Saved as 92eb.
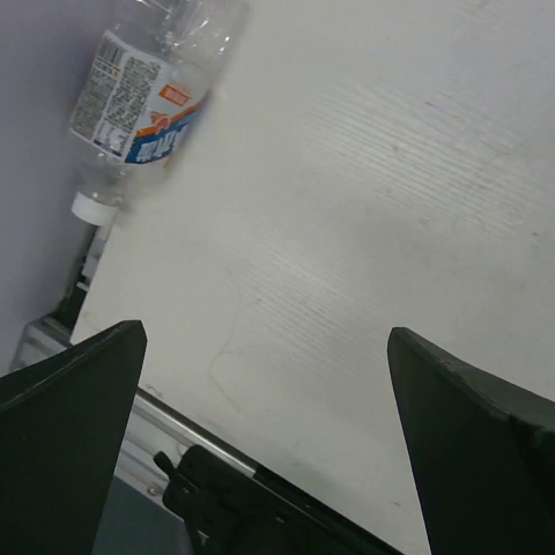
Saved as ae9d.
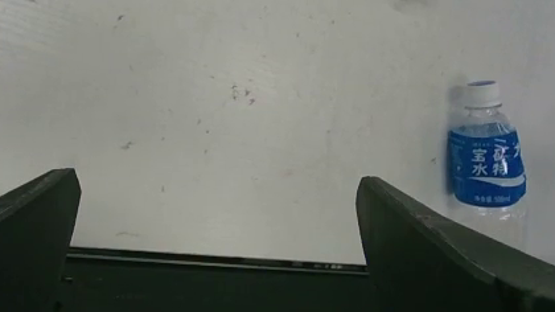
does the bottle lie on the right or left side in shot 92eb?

left

